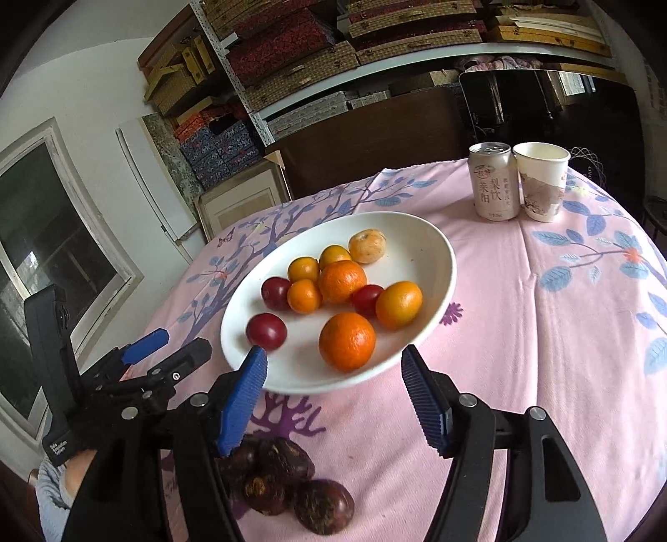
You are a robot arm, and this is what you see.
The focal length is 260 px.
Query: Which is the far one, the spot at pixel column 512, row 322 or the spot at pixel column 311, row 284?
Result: The spot at pixel column 311, row 284.
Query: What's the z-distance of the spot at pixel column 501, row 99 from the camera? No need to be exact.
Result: Somewhere near 60 cm.
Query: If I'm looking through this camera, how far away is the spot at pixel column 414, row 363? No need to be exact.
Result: The spot at pixel column 414, row 363 sits about 10 cm away.
